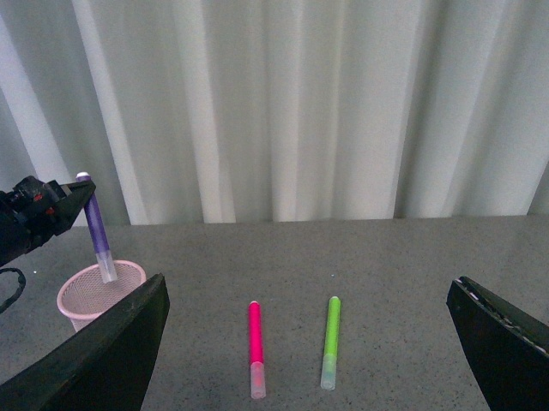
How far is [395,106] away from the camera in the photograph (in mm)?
564

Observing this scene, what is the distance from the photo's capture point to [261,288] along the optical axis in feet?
1.67

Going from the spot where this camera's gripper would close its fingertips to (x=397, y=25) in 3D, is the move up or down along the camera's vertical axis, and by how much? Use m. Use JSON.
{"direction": "up", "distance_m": 0.297}

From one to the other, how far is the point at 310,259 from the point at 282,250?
54 millimetres

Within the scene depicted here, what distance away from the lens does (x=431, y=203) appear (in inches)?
26.60

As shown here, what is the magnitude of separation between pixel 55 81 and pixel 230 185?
0.34m

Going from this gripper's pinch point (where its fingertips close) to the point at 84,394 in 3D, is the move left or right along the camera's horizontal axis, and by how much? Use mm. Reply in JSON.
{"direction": "left", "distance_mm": 44}

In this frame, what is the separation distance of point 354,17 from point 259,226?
1.282 ft

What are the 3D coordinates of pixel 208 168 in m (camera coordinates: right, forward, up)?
(-0.119, 0.617, 0.075)

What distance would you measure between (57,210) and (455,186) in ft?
2.14

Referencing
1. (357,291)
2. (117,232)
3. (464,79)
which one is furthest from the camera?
(117,232)

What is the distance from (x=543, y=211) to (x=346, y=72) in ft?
1.70

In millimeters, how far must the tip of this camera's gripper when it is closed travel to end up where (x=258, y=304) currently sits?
389

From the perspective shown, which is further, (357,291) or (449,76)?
(449,76)

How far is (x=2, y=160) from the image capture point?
615mm

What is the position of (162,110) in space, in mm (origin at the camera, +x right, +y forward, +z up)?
(-197, 599, 174)

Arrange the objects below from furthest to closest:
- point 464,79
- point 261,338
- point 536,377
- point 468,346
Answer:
point 464,79, point 261,338, point 468,346, point 536,377

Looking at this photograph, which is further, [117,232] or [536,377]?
[117,232]

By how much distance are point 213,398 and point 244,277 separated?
0.20 metres

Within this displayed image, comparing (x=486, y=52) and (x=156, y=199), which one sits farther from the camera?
(x=156, y=199)

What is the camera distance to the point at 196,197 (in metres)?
0.70

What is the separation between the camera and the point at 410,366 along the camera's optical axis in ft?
1.29

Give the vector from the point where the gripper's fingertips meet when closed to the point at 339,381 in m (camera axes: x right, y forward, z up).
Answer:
(0.064, 0.278, -0.170)

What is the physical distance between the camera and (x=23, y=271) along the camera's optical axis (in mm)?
551

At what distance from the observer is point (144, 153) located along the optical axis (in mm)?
604

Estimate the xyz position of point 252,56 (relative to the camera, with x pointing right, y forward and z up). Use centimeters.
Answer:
(-3.6, 56.0, 25.4)

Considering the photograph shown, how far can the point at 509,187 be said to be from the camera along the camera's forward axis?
2.176 ft
